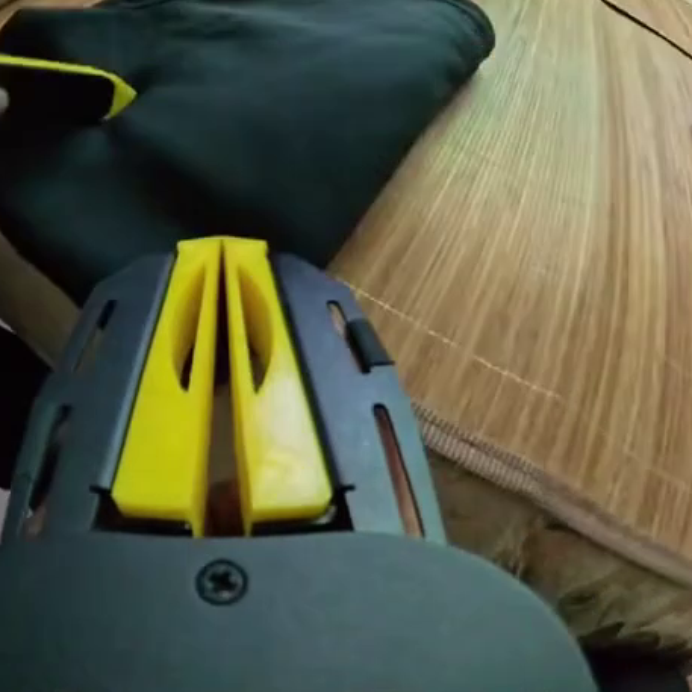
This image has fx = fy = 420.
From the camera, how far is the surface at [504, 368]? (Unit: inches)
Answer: Roughly 8.4 inches.
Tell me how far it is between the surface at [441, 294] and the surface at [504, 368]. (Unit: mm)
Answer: Roughly 51 millimeters.
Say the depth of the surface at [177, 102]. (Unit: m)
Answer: Roughly 0.198 meters.
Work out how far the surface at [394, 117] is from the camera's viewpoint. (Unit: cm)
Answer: Roughly 22.6 centimeters.
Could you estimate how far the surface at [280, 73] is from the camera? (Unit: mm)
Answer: Roughly 217 millimeters.
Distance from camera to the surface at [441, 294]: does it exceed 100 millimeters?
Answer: Yes.
